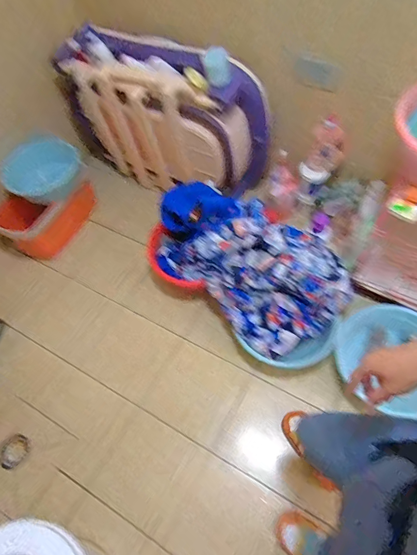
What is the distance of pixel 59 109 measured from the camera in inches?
92.78

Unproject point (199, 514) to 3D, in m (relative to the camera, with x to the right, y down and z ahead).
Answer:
(-0.030, 0.796, 1.252)

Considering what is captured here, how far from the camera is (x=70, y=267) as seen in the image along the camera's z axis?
172.2 cm

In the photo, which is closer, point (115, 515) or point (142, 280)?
point (115, 515)

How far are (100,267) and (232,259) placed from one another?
2.330 feet

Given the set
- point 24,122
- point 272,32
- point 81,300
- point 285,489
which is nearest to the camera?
point 285,489

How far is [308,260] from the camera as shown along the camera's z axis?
1317 mm

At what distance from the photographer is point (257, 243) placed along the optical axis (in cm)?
139.0

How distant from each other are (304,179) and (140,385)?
1094 mm

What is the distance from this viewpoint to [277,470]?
127.8cm

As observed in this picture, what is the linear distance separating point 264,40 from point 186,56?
0.32 metres

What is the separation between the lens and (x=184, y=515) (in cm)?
125.1

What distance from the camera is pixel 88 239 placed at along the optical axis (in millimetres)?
1781

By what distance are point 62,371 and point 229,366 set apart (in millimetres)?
680

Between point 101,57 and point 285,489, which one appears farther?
point 101,57

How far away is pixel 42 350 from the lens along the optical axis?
5.114 feet

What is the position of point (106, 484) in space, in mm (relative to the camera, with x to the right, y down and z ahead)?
(-353, 718, 1294)

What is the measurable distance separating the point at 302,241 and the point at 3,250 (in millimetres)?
1402

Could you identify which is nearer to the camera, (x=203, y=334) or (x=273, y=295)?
(x=273, y=295)

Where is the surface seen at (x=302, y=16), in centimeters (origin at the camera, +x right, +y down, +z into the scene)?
(33.5, -93.1, 132.9)

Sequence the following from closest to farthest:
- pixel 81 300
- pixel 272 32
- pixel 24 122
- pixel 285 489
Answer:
pixel 285 489 < pixel 272 32 < pixel 81 300 < pixel 24 122

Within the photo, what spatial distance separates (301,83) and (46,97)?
5.464 ft

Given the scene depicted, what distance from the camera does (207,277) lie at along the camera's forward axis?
1413 mm
